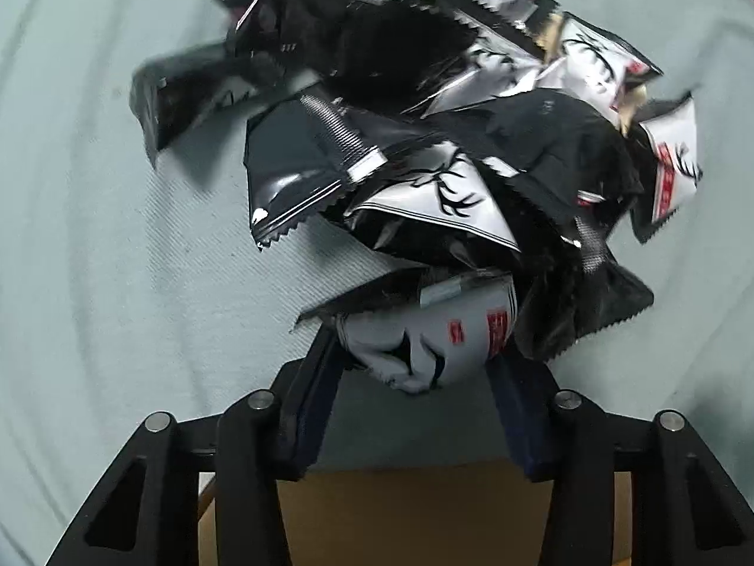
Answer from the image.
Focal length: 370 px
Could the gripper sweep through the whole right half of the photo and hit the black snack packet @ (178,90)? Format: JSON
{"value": "no"}

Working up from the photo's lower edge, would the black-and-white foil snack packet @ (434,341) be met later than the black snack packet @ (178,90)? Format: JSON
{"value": "no"}

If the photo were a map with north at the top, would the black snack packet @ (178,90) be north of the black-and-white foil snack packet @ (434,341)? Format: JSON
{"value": "yes"}

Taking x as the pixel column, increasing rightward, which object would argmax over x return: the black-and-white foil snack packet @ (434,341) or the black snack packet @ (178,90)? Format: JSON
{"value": "the black-and-white foil snack packet"}

